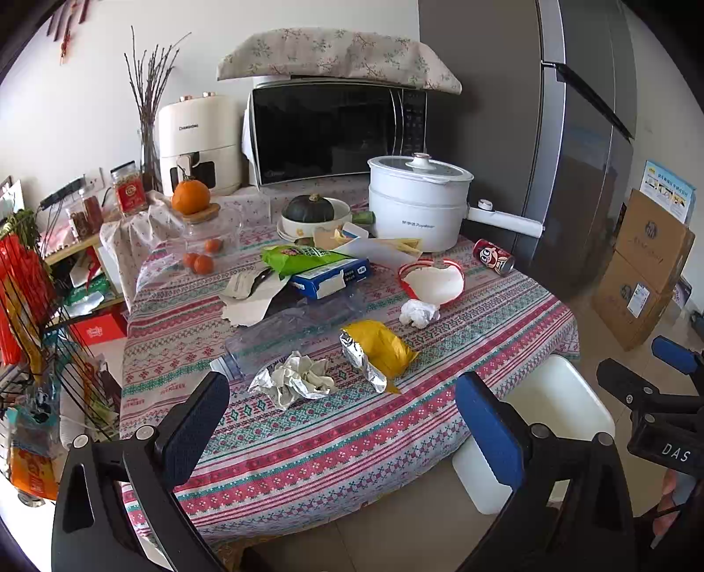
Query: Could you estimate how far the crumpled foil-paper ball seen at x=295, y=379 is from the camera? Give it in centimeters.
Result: It's roughly 26.7 cm from the lens.
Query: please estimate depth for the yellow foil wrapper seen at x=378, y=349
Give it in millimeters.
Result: It's about 326 mm away.
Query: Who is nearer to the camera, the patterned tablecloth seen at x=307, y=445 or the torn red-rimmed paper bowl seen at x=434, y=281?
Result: The patterned tablecloth is closer to the camera.
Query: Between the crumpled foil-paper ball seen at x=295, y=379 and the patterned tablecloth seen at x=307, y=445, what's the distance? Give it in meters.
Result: 0.074 m
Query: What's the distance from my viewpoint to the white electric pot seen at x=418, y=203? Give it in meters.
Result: 0.482 m or so.
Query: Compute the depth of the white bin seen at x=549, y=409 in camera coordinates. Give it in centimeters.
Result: The depth is 40.3 cm.
